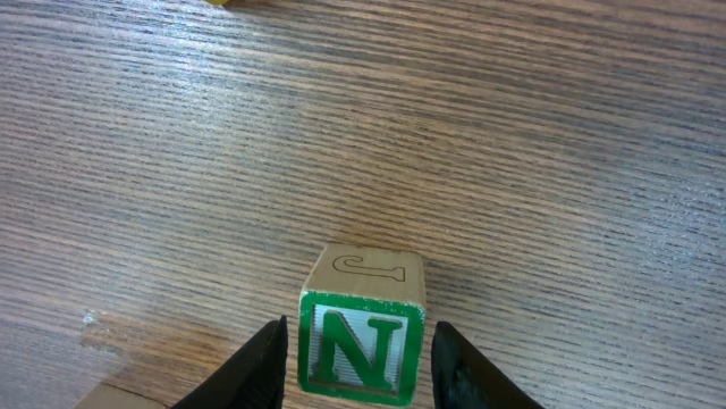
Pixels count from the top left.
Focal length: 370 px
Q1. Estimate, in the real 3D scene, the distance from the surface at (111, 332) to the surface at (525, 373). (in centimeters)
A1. 14.8 cm

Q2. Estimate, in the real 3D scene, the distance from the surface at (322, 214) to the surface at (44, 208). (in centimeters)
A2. 9.8 cm

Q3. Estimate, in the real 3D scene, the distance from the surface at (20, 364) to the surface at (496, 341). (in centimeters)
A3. 18.3 cm

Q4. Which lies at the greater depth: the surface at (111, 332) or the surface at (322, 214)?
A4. the surface at (111, 332)

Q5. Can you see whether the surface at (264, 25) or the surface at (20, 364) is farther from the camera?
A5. the surface at (20, 364)

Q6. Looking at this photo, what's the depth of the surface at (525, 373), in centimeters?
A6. 11.9 cm

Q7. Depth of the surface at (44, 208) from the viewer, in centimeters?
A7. 12.6 cm

